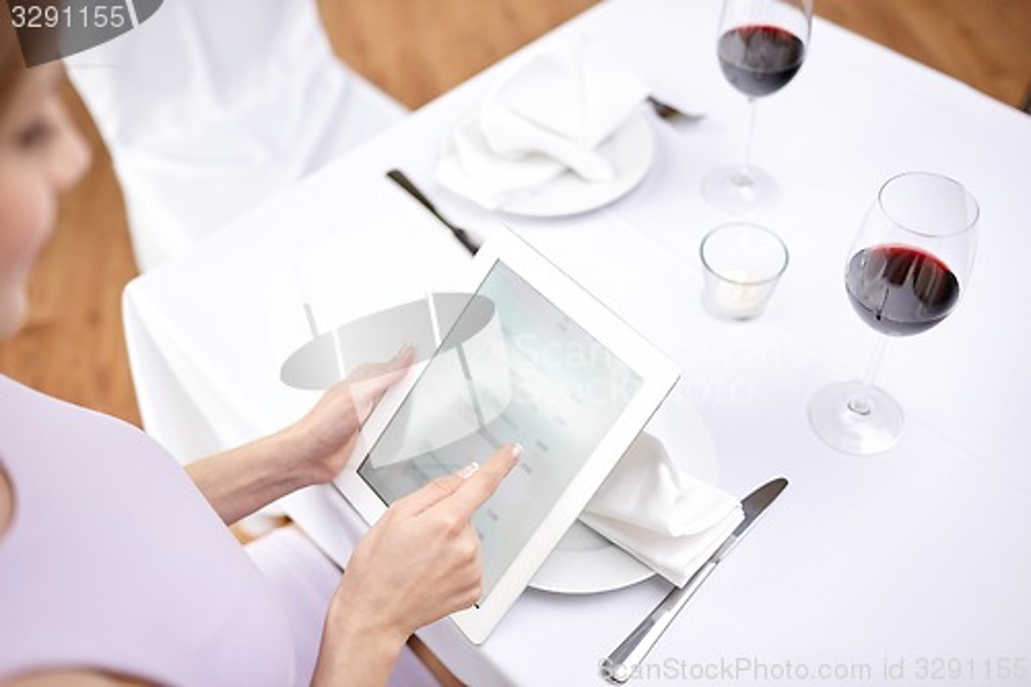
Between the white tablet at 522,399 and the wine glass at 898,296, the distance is 255 mm.
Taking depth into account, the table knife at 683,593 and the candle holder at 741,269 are 283 mm apart.
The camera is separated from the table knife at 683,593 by 1004 mm.
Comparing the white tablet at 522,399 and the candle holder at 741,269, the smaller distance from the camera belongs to the white tablet.
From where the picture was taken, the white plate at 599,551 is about 1020 mm away.
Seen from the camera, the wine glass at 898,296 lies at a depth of 1031 mm.
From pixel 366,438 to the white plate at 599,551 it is 177 mm.
